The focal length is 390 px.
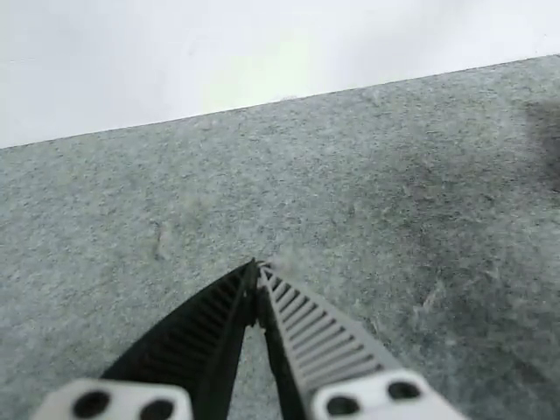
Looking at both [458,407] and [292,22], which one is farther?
[292,22]

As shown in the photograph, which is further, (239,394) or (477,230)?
(477,230)

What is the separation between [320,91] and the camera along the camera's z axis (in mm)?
443

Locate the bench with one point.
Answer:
[420,176]

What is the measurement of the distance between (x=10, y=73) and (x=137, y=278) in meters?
0.29

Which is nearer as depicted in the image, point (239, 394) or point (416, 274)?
point (239, 394)

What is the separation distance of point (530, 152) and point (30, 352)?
15.00 inches

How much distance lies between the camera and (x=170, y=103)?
43.6 cm

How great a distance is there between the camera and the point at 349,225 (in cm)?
28.0

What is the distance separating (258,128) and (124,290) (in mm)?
214

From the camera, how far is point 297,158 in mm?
354

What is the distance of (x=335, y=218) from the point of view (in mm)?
288

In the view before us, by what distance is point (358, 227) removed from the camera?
277 millimetres

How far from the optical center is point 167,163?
1.247 ft

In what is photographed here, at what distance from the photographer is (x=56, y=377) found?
22.3cm

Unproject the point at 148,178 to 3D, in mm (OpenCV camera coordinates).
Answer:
(-121, -29, 364)

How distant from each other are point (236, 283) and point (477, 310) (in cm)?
15.8

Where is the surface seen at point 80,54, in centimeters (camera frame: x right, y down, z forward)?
(-20.0, -15.5, 39.5)
